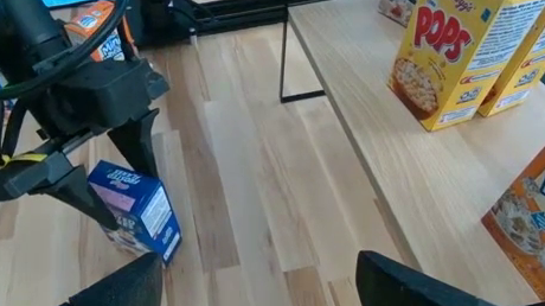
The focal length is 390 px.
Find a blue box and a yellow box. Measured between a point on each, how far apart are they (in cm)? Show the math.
Blue box: at (132, 193), depth ≈ 34.8 cm
Yellow box: at (469, 26), depth ≈ 26.7 cm
Gap in the image plane ≈ 28.1 cm
Depth gap = 34.8 − 26.7 = 8.1 cm
Total distance = √(gap in the image plane² + depth gap²) = √(28.1² + 8.1²) = 29.2 cm
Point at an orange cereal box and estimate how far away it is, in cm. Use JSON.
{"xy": [540, 222], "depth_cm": 23.5}
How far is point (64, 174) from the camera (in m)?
0.288
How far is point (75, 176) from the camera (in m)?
0.296
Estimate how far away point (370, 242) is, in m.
0.445
